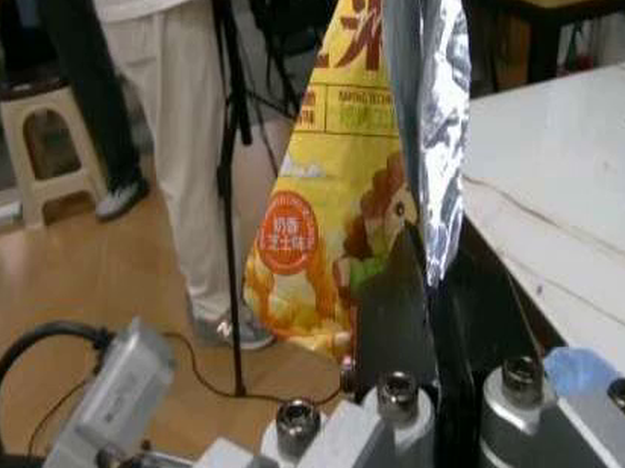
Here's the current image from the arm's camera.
> So how far away from us is point (47, 200) in this picture? (in feet)
7.7
> So how far away from us is point (536, 68) in this picture? (in feet)
4.3
> So how far away from us is point (624, 303) in this picture? (in feet)
1.3
> So how far away from us is point (40, 364) in this picture? (in feet)
5.6
> So how far away from us is point (109, 438) in this picture? (in feet)
0.7
